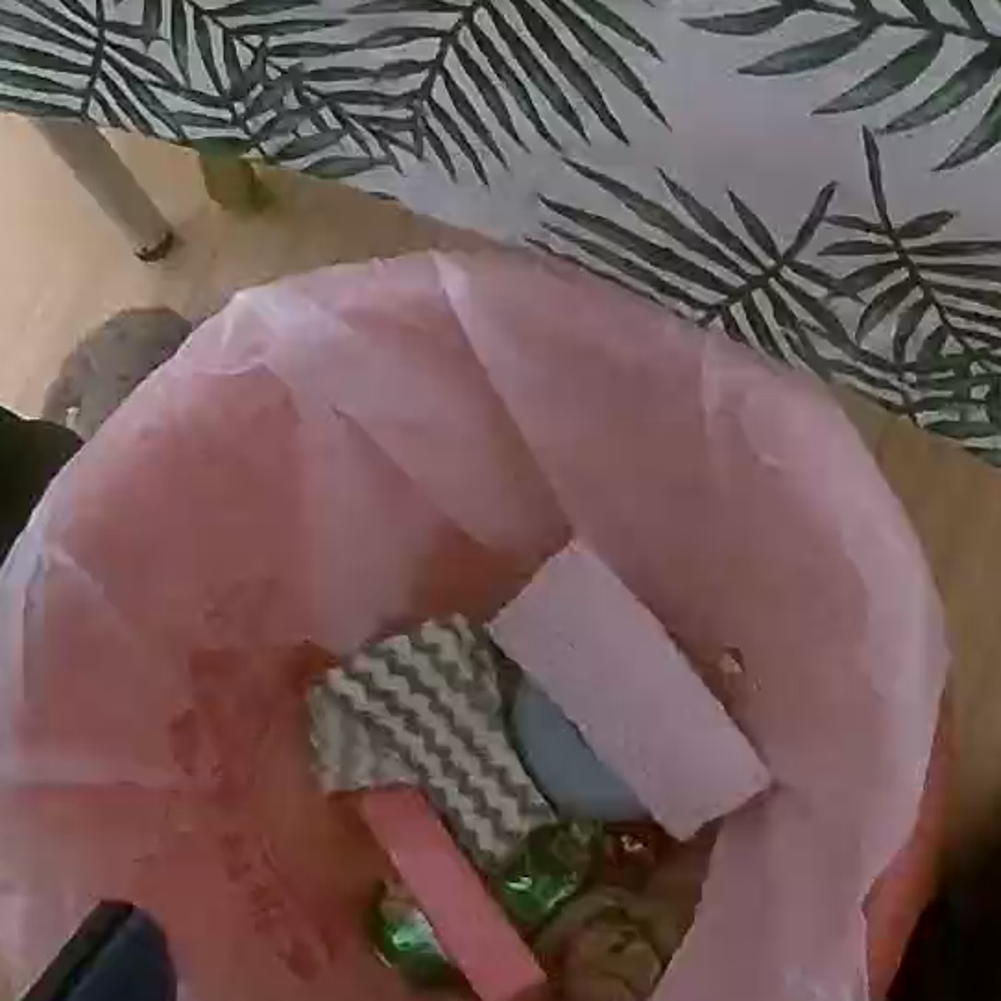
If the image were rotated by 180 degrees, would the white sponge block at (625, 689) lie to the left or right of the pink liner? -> Left.
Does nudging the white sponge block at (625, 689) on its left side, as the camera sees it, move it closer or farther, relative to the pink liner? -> Farther.
